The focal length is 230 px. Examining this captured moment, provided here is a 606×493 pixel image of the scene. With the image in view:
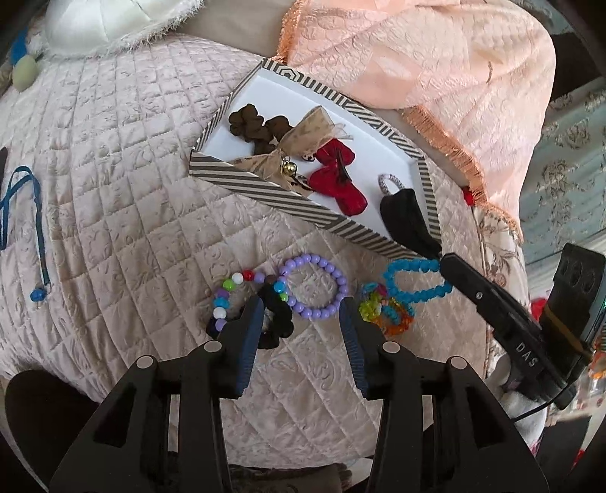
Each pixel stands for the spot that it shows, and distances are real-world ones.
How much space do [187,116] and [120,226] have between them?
14.9 centimetres

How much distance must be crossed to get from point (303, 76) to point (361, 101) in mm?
164

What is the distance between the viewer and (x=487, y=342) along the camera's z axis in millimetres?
405

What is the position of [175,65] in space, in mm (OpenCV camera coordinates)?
(-185, -273, 229)

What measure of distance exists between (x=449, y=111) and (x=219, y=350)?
0.55m

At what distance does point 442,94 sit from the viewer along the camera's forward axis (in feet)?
1.06

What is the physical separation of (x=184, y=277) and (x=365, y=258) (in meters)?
0.19

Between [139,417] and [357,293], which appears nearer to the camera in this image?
[139,417]

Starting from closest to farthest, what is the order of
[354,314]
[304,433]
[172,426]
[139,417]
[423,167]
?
[139,417], [354,314], [172,426], [304,433], [423,167]

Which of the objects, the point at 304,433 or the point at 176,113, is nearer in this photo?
the point at 304,433

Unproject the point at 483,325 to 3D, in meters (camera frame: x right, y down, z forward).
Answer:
(0.416, 0.174, 0.390)

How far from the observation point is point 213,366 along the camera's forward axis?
68 millimetres

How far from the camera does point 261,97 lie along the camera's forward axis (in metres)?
0.27

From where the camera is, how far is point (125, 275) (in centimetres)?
14.3

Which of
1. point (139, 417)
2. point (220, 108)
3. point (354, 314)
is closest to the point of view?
point (139, 417)

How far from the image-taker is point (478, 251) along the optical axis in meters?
0.50

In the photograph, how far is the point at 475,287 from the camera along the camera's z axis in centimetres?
13.2

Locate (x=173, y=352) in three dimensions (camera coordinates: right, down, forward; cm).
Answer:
(-9.3, 7.7, 14.2)

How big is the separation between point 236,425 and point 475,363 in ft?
1.52

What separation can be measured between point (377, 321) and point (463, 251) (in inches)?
13.20

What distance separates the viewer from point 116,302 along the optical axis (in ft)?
0.43

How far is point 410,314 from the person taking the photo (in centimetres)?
25.3

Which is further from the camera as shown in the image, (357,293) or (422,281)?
(422,281)
